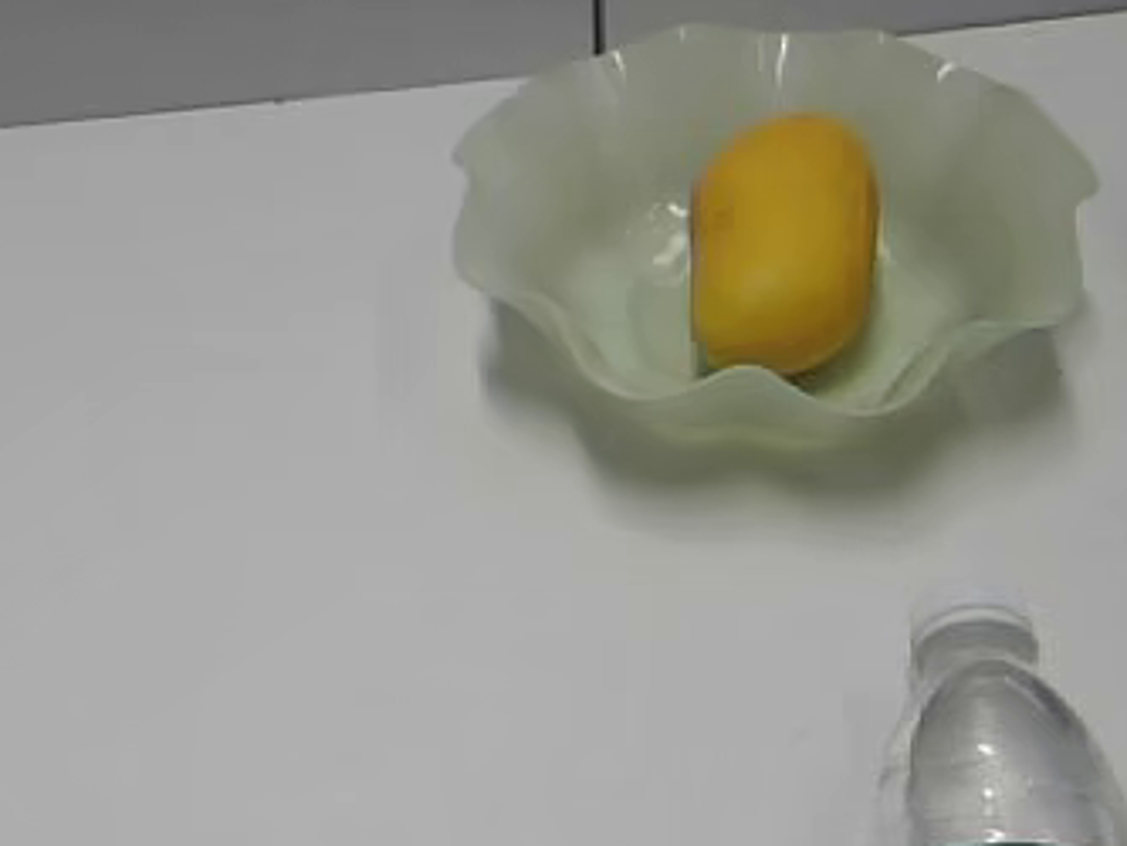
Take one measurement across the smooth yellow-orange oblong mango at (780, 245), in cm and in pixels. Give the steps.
Physical span: about 5.9 cm
Opposite edges: (692, 245), (874, 245)
Apparent span = 874 - 692 = 182 px
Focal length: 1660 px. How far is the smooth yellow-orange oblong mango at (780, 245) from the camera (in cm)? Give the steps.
Distance from the camera = focal length * physical span / apparent span = 1660 * 5.9 / 182 = 53.8 cm
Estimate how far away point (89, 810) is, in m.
0.445
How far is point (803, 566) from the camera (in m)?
0.499
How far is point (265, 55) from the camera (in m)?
0.681
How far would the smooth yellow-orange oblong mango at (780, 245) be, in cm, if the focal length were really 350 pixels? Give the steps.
Distance from the camera = focal length * physical span / apparent span = 350 * 5.9 / 182 = 11.3 cm
